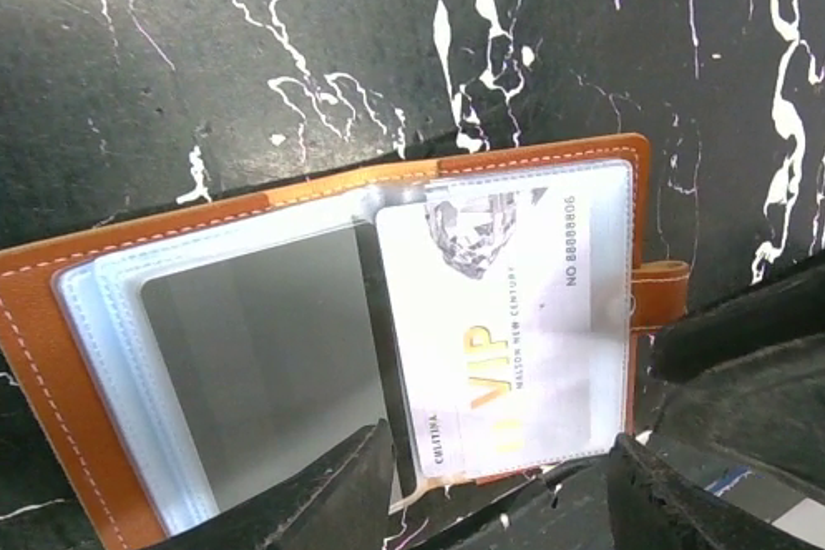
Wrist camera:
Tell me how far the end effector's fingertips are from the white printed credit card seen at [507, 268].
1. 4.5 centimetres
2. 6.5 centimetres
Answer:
1
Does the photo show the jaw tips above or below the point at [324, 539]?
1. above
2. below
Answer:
1
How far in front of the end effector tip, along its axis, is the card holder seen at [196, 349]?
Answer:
1.2 centimetres
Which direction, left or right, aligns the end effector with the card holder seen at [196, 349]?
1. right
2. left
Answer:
2
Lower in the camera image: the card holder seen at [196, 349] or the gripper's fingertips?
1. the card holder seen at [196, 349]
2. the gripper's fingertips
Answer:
2
